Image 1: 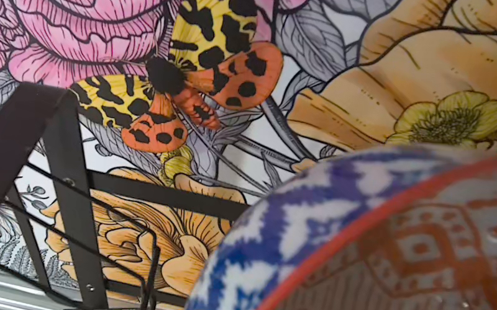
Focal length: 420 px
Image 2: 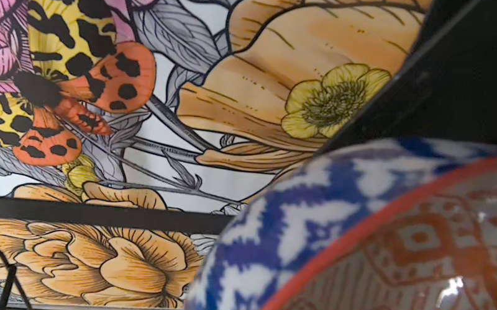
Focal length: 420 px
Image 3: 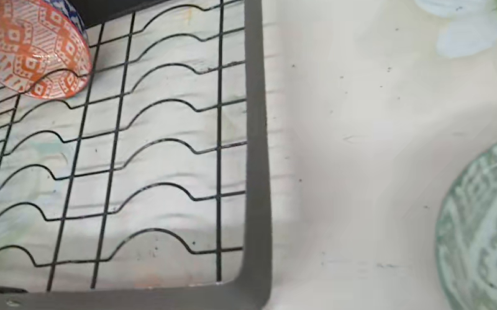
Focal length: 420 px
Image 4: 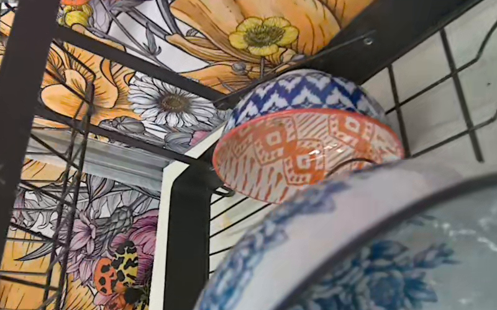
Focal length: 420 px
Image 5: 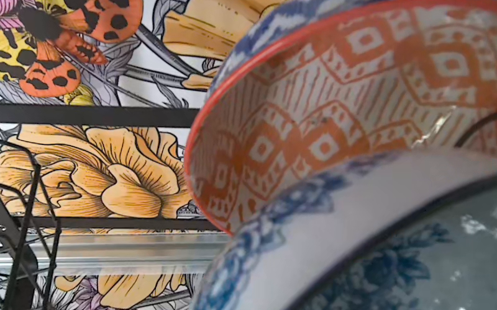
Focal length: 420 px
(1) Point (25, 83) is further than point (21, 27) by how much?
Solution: roughly 4.1 cm
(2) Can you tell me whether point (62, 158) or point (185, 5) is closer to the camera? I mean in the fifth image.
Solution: point (185, 5)
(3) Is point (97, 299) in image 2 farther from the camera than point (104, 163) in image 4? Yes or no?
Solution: no
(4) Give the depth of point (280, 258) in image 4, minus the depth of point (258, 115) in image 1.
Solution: -19.8 cm
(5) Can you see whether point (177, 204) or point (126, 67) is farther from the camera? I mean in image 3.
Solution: point (126, 67)
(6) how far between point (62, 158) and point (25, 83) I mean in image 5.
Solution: roughly 10.6 cm
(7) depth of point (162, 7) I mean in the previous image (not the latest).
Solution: roughly 38.1 cm
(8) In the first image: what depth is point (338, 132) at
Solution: roughly 27.9 cm
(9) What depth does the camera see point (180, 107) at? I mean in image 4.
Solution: roughly 55.0 cm
